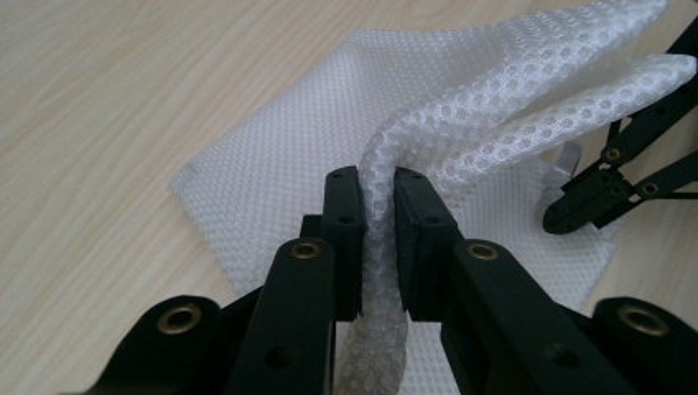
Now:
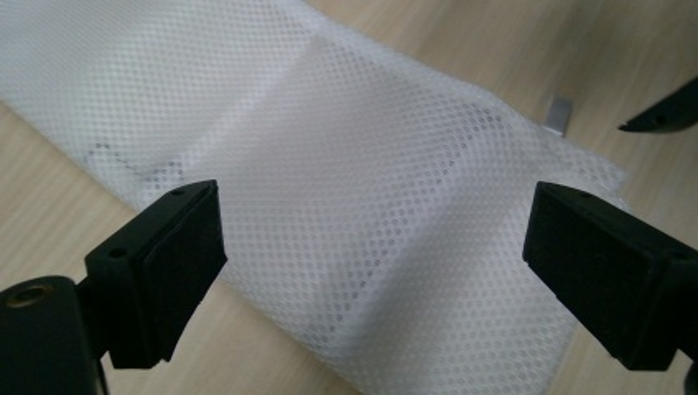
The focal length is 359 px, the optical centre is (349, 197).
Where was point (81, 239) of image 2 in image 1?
[151, 282]
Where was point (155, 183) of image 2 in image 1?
[224, 229]
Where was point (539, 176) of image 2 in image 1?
hidden
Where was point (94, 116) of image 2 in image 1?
[163, 163]
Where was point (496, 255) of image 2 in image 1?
hidden
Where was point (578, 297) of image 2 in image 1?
on the gripper
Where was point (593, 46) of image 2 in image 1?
hidden
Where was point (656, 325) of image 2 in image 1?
on the gripper
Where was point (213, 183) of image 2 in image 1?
on the gripper
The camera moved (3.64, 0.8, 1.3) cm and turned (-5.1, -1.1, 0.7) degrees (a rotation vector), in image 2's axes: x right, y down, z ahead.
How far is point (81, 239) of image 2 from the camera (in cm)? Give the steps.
Same point in image 1: (151, 282)
Lens distortion: small
Corrected for the turn = (151, 282) rotated by (5.1, 1.1, -0.7) degrees = (164, 250)
Shift in x = 164 - 81 = 83 px
Pixels from centre = 164 - 349 = -185 px
Depth = (focal length · move right - pixels from centre · move ahead) / shift = (359 · 3.64 - (-185) · 1.3) / 83 = (1306.76 - (-240.5)) / 83 = 1547.26 / 83 = 18.6 cm
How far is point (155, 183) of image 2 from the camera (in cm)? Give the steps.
Same point in image 1: (224, 229)
Lens distortion: small
Corrected for the turn = (224, 229) rotated by (5.1, 1.1, -0.7) degrees = (232, 198)
Shift in x = 232 - 155 = 77 px
Pixels from centre = 232 - 349 = -117 px
Depth = (focal length · move right - pixels from centre · move ahead) / shift = (359 · 3.64 - (-117) · 1.3) / 77 = (1306.76 - (-152.1)) / 77 = 1458.86 / 77 = 18.9 cm
